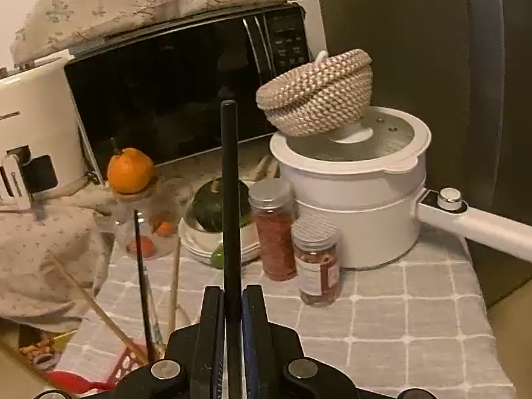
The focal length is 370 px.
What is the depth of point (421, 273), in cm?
48.3
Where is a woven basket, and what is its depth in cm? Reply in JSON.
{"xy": [324, 94], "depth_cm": 44.5}
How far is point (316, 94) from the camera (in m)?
0.450
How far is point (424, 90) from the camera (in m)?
0.615
